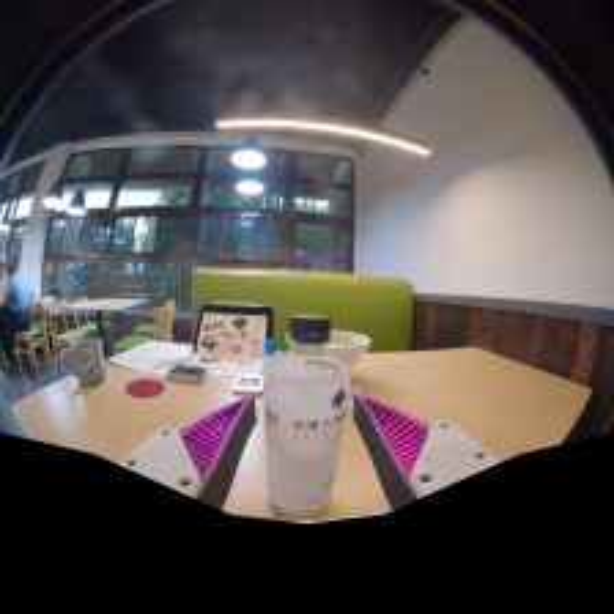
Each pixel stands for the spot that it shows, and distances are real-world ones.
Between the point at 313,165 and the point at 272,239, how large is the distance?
131.0 cm

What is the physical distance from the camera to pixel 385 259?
93.90 inches

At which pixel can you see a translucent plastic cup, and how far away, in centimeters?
[305, 431], 15.1 centimeters

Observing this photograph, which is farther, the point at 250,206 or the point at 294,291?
the point at 250,206

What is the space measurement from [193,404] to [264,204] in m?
3.120

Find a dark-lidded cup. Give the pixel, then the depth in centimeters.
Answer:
[311, 333], 16.3 centimeters

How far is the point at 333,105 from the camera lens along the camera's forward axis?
2.185 meters

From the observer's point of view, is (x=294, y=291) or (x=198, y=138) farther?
(x=198, y=138)

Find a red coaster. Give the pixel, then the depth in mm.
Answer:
(146, 390), 369 mm

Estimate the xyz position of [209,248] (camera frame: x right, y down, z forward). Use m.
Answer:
(-1.310, -0.763, 2.930)

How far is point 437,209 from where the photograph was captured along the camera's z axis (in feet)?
4.814

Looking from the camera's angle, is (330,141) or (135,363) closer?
(135,363)

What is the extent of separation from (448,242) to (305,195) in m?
2.315

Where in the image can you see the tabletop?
(494, 387)

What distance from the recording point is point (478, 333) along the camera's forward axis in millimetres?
857

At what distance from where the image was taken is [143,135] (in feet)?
7.022

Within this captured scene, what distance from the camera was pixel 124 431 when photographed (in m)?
0.227

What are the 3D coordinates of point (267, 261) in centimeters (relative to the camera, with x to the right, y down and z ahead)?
(-54.9, -58.4, 312.6)

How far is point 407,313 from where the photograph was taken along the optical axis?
55.35 inches

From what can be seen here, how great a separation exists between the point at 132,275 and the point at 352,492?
11.687ft

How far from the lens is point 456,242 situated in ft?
4.241
